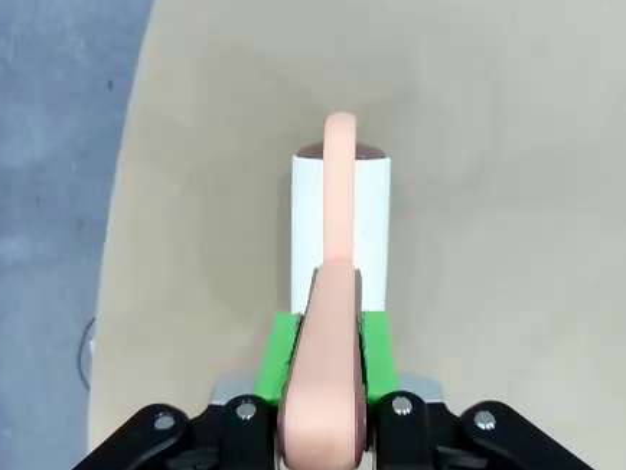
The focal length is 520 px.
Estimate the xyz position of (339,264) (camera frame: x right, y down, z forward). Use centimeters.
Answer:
(0.9, 1.0, 17.1)

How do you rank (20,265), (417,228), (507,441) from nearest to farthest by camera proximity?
(507,441), (417,228), (20,265)

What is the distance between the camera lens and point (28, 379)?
1.139 meters

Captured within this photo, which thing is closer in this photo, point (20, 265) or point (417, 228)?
point (417, 228)

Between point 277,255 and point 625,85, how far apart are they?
9.18 inches

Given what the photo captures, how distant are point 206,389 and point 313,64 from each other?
18.0cm

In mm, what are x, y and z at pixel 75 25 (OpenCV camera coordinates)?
(-509, -440, 977)

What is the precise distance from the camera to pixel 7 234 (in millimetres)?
1054

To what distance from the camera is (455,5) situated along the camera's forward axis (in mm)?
247

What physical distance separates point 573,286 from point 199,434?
0.269 metres

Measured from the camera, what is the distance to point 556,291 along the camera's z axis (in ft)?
0.975

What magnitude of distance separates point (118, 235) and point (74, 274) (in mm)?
963

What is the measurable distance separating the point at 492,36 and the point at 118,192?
0.209 metres

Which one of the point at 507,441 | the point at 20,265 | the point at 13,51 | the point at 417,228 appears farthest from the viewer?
the point at 20,265

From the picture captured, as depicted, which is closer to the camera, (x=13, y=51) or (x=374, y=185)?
(x=374, y=185)

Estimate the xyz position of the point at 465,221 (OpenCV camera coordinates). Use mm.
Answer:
(82, -7, 276)

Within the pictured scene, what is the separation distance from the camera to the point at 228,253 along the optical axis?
0.259 m

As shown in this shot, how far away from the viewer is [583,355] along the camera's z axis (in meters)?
0.314

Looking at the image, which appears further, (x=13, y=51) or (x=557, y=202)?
(x=13, y=51)

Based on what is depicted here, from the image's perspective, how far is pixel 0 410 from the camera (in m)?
1.146

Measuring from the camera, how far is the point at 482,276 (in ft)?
0.937

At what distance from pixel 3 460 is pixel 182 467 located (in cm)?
147.6

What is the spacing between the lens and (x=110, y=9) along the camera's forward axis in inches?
38.65
